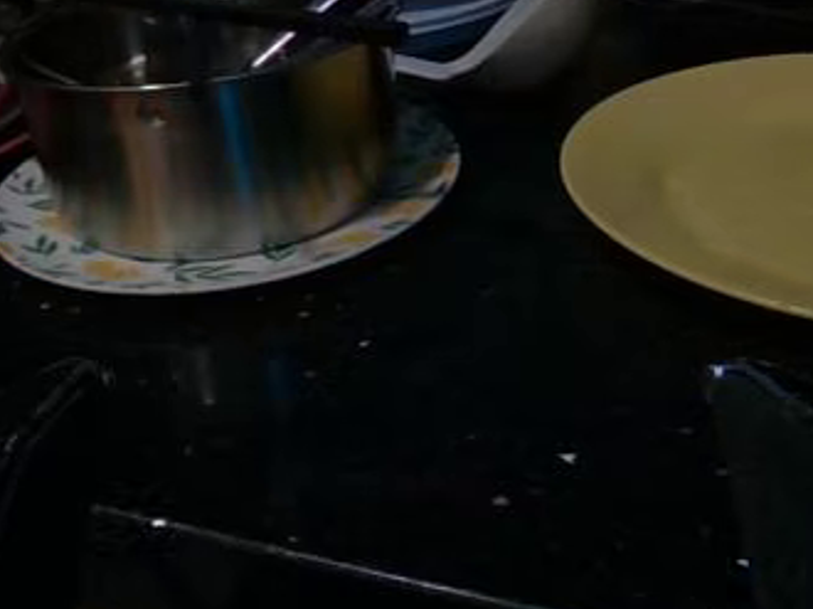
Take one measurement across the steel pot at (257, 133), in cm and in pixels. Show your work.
True size ≈ 12.8 cm
Edges: (33, 133), (392, 133)
Size in pixels = 392 - 33 = 359 px
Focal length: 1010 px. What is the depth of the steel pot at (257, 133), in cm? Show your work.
Depth = focal length · true size / size in pixels = 1010 · 12.8 / 359 = 36.0 cm
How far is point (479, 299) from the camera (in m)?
0.322
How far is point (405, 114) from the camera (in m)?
0.435
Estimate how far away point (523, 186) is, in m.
0.388
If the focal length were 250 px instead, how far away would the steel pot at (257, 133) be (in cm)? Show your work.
Depth = focal length · true size / size in pixels = 250 · 12.8 / 359 = 8.9 cm
